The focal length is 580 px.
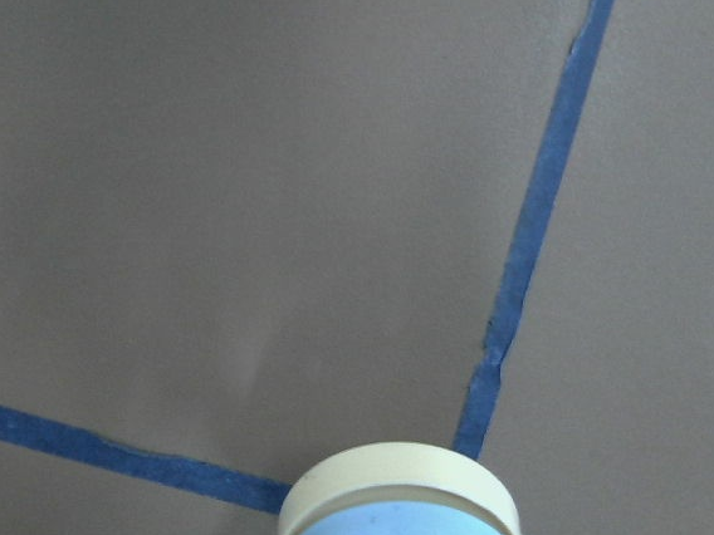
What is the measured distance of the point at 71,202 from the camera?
174mm

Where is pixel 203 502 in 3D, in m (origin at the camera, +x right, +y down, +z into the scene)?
(-0.047, 0.072, 0.180)

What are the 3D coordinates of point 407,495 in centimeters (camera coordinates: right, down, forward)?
(1.1, 5.1, 13.1)

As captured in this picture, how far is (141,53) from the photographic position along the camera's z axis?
6.90 inches

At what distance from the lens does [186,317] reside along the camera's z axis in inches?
7.02

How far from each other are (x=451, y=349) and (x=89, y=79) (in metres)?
0.138

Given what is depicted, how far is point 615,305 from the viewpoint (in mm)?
192

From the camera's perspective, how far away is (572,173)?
0.189 meters

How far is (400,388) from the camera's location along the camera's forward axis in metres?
0.185

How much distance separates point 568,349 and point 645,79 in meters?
0.092

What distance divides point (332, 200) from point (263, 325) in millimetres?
44

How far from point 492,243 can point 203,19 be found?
11.3cm

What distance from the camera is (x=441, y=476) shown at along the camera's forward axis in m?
0.136

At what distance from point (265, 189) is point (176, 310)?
0.151ft

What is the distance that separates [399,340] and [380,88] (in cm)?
8.0

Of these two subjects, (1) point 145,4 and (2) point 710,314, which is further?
(2) point 710,314

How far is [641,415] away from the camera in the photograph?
194mm

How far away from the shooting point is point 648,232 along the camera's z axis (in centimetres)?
19.2

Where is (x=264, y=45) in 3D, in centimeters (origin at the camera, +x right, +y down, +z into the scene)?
(-2.8, -6.8, 17.9)
